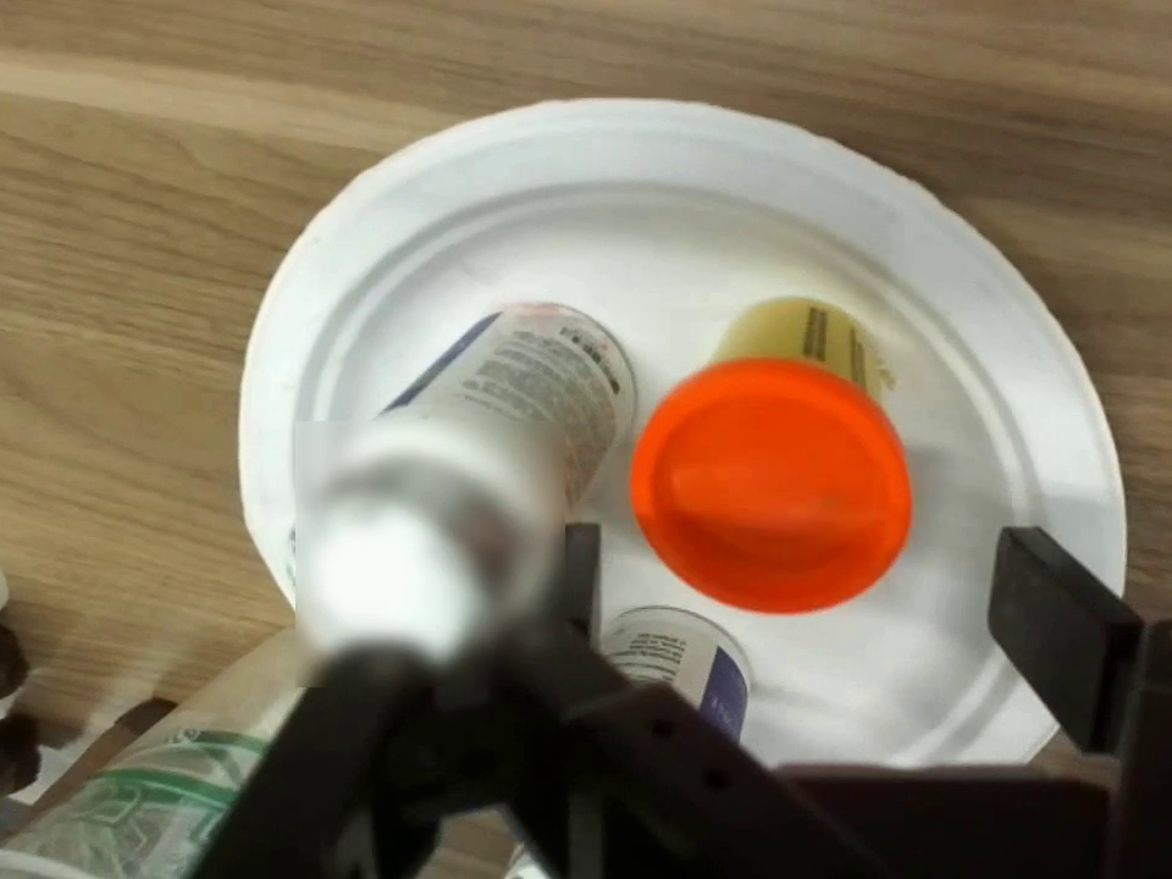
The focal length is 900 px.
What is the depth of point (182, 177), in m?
0.227
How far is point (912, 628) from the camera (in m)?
0.230
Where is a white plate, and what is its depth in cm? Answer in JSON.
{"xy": [656, 211], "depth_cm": 18.7}
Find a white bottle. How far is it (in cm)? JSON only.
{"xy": [449, 490], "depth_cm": 15.7}
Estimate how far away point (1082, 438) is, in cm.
17.9
